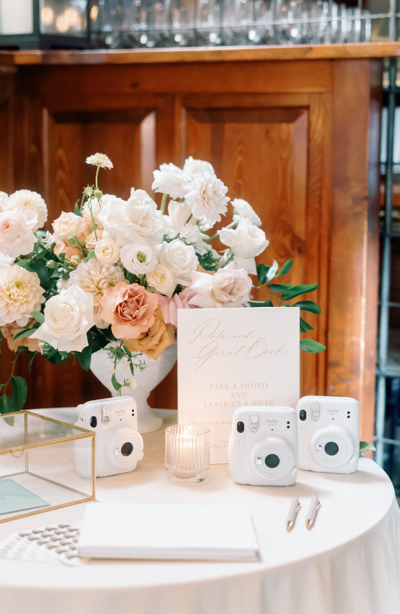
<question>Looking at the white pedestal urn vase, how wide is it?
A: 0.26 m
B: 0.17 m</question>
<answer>B: 0.17 m</answer>
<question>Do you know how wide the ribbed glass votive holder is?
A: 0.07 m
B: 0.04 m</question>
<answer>A: 0.07 m</answer>
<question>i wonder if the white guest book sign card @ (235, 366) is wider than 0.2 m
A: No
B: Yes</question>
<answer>B: Yes</answer>
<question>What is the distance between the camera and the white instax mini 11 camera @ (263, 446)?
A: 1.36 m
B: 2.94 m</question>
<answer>A: 1.36 m</answer>
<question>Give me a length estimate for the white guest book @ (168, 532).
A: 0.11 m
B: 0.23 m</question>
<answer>B: 0.23 m</answer>
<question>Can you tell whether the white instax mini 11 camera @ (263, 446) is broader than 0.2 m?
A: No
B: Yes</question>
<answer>A: No</answer>
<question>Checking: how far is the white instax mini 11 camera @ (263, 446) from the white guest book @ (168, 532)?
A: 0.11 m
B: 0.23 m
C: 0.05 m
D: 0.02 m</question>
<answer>B: 0.23 m</answer>
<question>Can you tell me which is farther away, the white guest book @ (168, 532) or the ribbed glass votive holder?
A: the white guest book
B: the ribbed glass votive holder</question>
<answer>B: the ribbed glass votive holder</answer>
